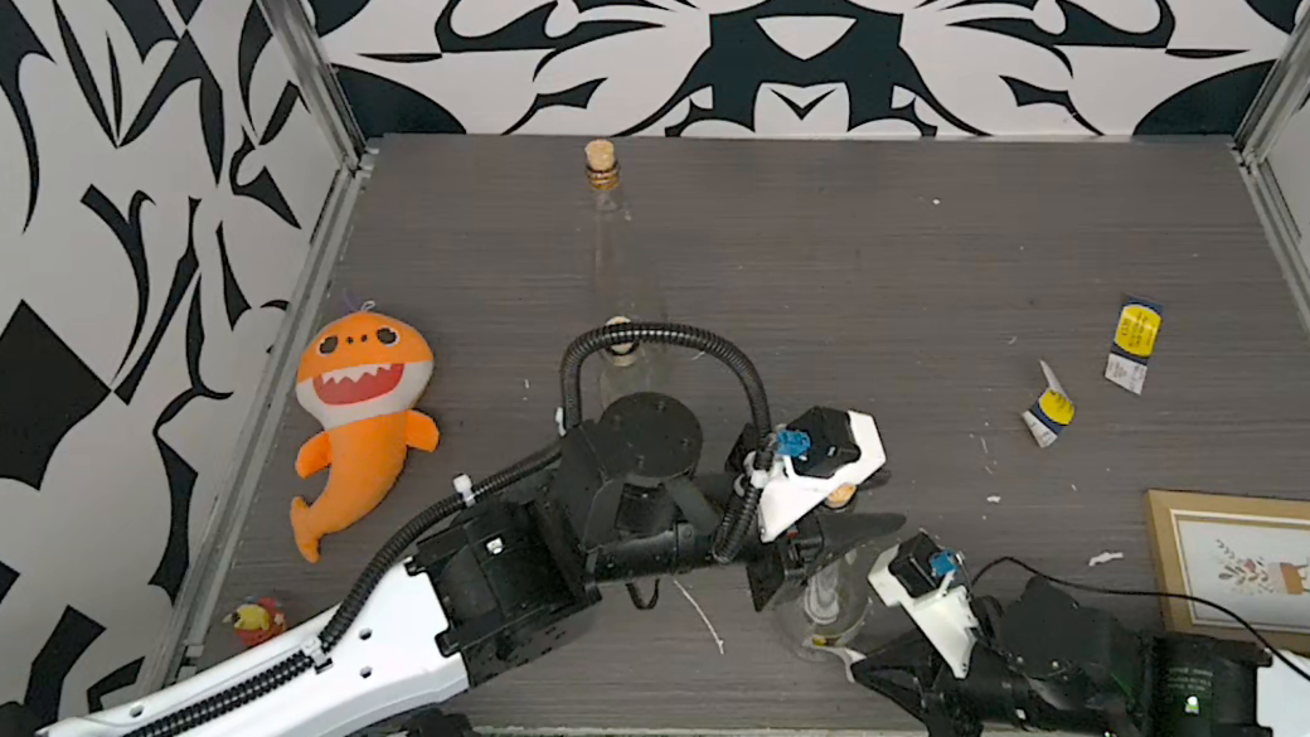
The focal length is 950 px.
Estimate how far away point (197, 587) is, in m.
0.92
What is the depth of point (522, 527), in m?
0.53
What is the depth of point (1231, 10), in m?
1.12
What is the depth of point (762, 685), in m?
0.83
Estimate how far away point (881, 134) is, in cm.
125.2
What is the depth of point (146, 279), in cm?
87.9
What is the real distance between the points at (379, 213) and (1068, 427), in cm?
85.6
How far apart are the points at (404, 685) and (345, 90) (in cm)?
91.7
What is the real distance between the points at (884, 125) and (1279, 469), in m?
0.60
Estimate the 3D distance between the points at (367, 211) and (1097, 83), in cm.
93.5
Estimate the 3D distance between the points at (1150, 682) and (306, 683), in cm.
50.6
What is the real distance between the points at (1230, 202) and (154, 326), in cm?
120.8
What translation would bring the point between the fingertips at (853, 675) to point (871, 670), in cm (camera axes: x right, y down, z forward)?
1.1, -1.2, -1.9
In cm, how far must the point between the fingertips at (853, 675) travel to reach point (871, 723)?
9.7
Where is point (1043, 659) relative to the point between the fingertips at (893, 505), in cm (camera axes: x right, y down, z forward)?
8.3, 7.8, -5.3
